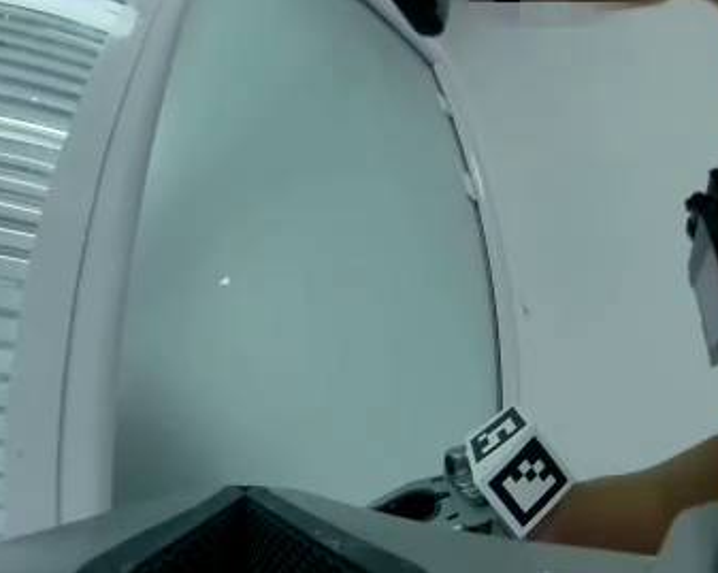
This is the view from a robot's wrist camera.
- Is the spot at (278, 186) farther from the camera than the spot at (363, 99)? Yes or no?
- No.
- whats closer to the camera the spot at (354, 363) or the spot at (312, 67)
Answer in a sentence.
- Comparing the spot at (354, 363) with the spot at (312, 67), the nearer to the camera is the spot at (354, 363).
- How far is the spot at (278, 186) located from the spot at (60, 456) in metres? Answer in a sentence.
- The spot at (278, 186) and the spot at (60, 456) are 0.351 m apart.
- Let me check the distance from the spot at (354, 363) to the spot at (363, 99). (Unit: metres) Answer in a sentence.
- The distance separating the spot at (354, 363) and the spot at (363, 99) is roughly 0.493 m.
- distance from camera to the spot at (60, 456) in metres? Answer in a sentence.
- The spot at (60, 456) appears at a camera distance of 0.123 m.
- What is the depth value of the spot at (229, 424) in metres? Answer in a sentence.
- Measured from the camera, the spot at (229, 424) is 0.259 m away.
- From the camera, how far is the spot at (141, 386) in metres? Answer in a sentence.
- The depth of the spot at (141, 386) is 0.204 m.
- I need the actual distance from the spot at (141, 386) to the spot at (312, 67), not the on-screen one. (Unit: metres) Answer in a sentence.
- Taking depth into account, the spot at (141, 386) and the spot at (312, 67) are 0.557 m apart.
